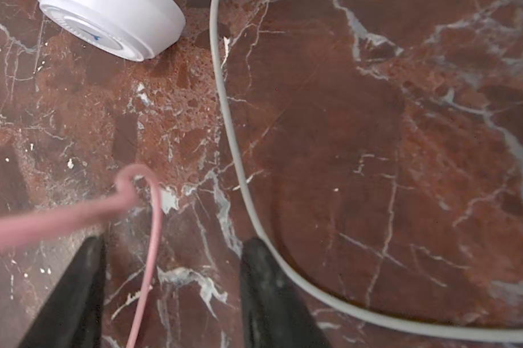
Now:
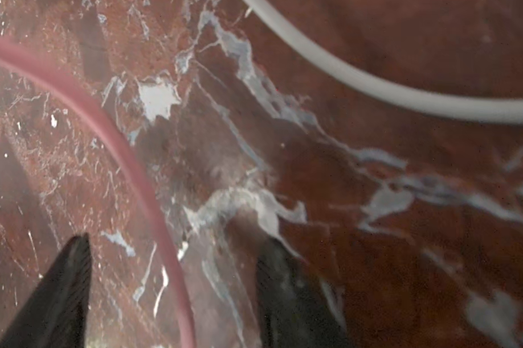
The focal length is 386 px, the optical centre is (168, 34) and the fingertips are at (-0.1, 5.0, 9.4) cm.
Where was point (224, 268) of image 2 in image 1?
[170, 308]
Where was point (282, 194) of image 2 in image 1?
[218, 285]
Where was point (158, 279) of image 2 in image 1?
[123, 299]
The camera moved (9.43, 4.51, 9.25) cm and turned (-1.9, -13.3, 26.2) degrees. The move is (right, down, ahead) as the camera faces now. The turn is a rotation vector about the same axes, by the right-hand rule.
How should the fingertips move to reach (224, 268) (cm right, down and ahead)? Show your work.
Match in image 1: (170, 308)
Lens distortion: small, but non-square pixels can throw off triangulation
Estimated depth ≈ 11.3 cm
Right of the camera ≈ 1.6 cm
Down from the camera ≈ 6.4 cm
Offset = (right, down, depth) − fingertips = (1.6, 6.4, 11.3) − (-0.1, 5.0, 9.4) = (1.7, 1.4, 1.9) cm
If I closed now, would that point be between the fingertips? no
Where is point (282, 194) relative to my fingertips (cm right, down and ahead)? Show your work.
Match in image 1: (218, 285)
Lens distortion: small, but non-square pixels can throw off triangulation
Estimated depth ≈ 10.1 cm
Right of the camera ≈ 3.0 cm
Down from the camera ≈ 3.9 cm
Offset = (right, down, depth) − fingertips = (3.0, 3.9, 10.1) − (-0.1, 5.0, 9.4) = (3.1, -1.1, 0.7) cm
If I closed now, would that point be between the fingertips? maybe
